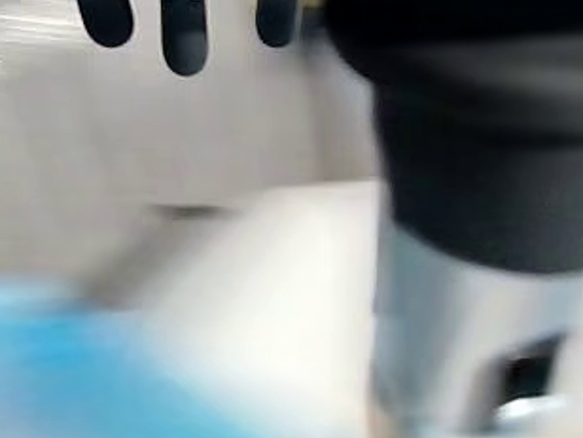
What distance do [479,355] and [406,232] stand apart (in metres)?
0.029

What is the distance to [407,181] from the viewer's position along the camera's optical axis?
0.064m

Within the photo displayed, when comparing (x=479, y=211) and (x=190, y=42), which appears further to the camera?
(x=190, y=42)

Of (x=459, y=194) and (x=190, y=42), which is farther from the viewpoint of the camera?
(x=190, y=42)

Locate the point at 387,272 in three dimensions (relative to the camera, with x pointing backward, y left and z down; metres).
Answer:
(-0.090, -0.014, 0.008)

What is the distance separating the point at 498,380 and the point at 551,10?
6.9 centimetres

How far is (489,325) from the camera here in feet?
0.276

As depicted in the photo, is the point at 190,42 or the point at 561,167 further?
the point at 190,42

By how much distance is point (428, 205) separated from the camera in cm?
6.4

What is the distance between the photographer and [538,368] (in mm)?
98

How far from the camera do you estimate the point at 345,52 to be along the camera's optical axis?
5.9 centimetres

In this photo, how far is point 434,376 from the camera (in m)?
0.101

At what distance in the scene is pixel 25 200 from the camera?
0.692m

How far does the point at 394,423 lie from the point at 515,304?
0.053 m

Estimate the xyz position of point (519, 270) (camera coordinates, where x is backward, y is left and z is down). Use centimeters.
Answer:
(-6.3, -2.4, 0.5)

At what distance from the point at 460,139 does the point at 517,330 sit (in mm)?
41

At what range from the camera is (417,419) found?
4.52 inches

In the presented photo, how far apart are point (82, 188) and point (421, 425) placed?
28.42 inches

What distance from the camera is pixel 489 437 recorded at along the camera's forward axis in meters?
0.118

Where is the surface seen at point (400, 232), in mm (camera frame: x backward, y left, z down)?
(-77, -14, 1)
